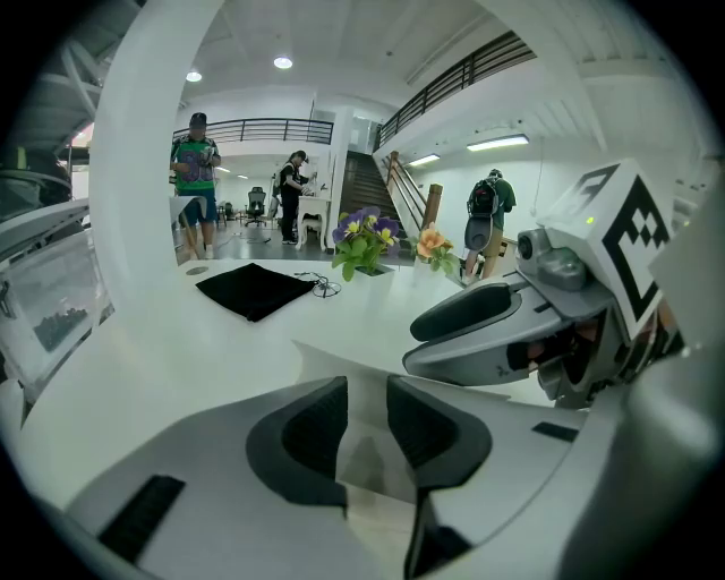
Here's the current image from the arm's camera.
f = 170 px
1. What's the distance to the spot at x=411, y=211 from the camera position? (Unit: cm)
about 296.9 centimetres
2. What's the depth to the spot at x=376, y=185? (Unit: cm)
about 362.1 centimetres
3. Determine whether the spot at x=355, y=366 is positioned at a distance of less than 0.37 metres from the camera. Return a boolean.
true
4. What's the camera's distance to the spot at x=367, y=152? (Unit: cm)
about 418.6 centimetres
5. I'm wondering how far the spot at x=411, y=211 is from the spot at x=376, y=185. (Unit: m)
about 1.329 metres
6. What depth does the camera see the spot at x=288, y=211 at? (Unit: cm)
about 230.6 centimetres
